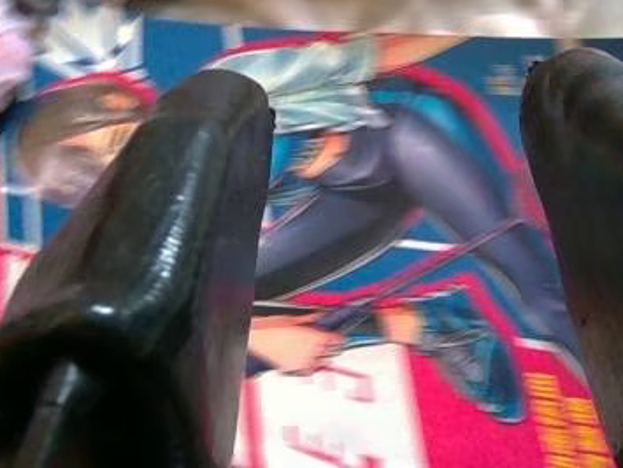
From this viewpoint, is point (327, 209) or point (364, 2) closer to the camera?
point (327, 209)

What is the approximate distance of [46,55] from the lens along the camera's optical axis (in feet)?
0.815

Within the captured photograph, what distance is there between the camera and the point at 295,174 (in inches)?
8.67

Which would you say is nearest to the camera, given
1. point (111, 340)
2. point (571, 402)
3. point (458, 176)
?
point (111, 340)

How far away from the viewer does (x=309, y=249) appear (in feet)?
0.682

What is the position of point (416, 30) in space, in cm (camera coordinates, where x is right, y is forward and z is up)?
(3.9, 25.6, 7.6)

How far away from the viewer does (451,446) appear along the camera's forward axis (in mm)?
179

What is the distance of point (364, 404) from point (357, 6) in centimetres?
15.5

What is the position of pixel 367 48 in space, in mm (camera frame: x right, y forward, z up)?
(19, 234, 63)

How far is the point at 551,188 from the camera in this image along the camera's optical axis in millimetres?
93

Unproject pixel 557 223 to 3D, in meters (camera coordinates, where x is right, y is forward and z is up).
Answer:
(0.034, 0.093, 0.001)

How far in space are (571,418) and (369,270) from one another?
0.068 metres

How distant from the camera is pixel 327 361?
0.192m

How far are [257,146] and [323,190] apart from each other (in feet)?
0.402

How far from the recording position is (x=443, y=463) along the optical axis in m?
0.177

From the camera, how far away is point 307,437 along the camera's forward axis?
182mm

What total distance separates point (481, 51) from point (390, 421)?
121mm

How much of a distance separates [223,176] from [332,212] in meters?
0.143

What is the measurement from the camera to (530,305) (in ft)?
0.622

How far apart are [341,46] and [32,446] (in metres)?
0.196

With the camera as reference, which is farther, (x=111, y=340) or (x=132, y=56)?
(x=132, y=56)

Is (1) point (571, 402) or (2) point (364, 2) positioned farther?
(2) point (364, 2)

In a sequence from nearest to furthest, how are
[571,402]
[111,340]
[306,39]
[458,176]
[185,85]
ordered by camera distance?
[111,340]
[185,85]
[571,402]
[458,176]
[306,39]
